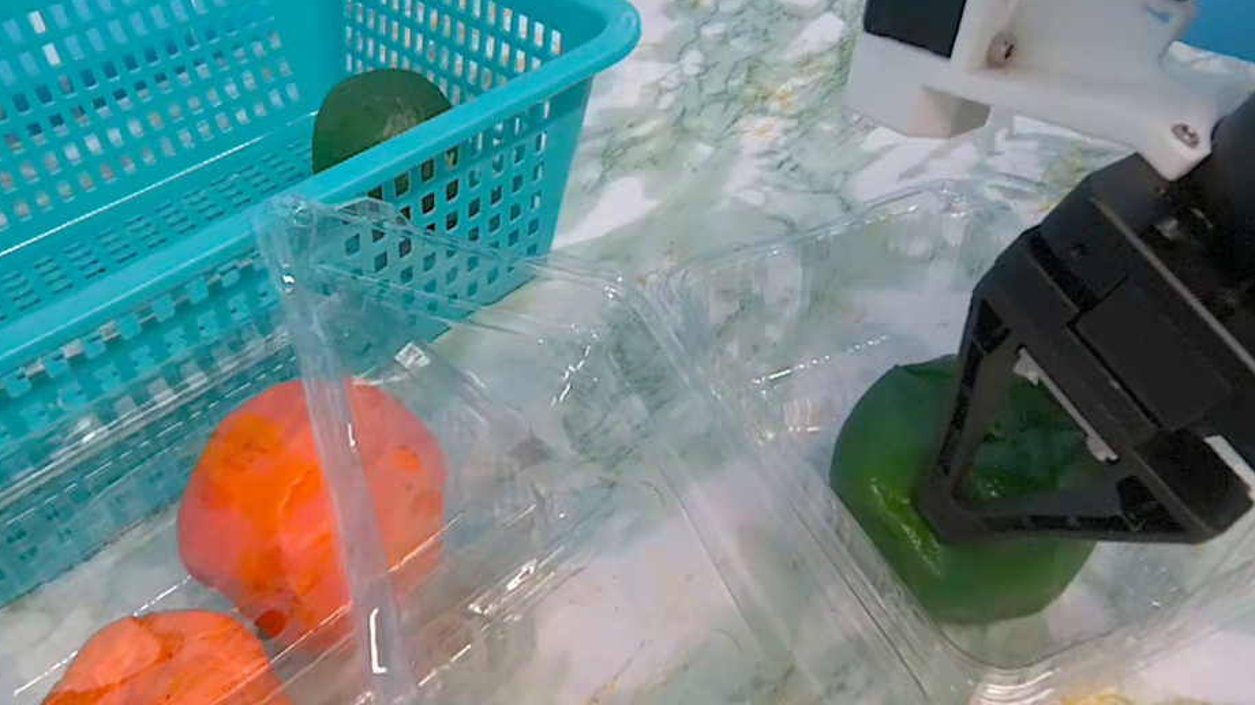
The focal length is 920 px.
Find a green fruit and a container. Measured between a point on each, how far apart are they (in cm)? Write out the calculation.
Green fruit: pixel (388, 98), depth ≈ 37.6 cm
Container: pixel (834, 303), depth ≈ 38.9 cm
Offset in the image plane ≈ 20.2 cm
Depth offset = 38.9 - 37.6 = 1.3 cm
Distance = sqrt(offset in the image plane^2 + depth offset^2) = sqrt(20.2^2 + 1.3^2) = 20.2 cm
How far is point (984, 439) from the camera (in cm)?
23.7
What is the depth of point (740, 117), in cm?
50.1
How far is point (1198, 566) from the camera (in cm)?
28.6
